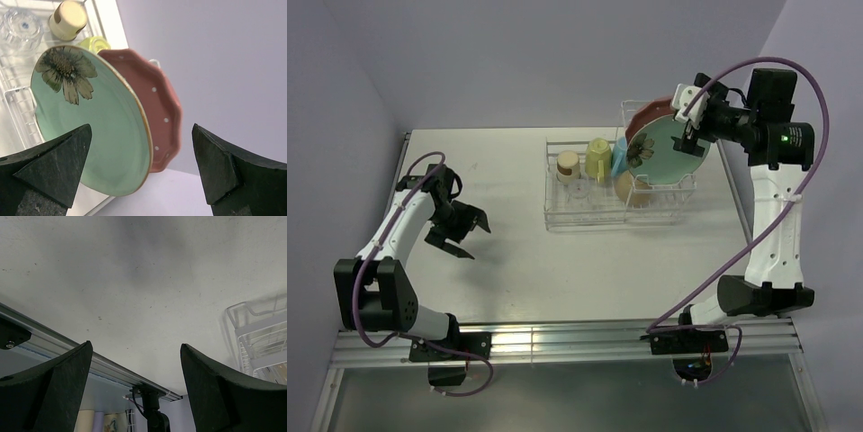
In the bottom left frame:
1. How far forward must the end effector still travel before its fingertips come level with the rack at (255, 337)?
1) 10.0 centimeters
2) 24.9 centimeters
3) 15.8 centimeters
3)
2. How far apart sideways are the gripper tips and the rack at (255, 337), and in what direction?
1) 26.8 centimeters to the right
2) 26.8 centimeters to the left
1)
